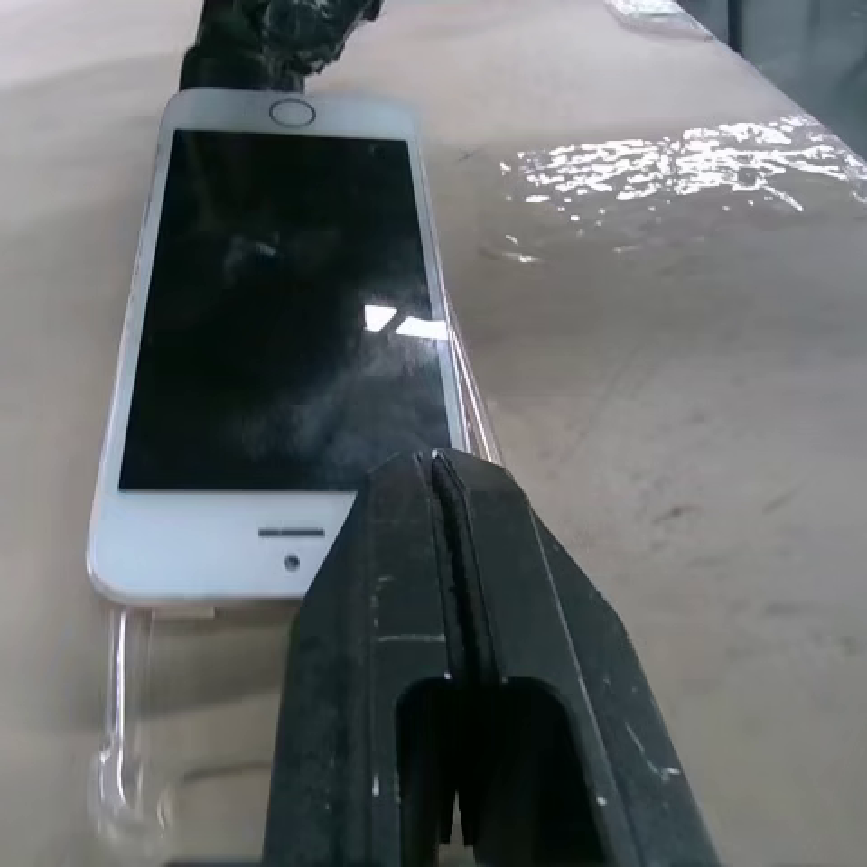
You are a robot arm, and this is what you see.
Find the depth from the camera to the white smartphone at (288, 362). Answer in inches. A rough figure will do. Depth: 5 in.
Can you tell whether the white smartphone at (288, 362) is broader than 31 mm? yes
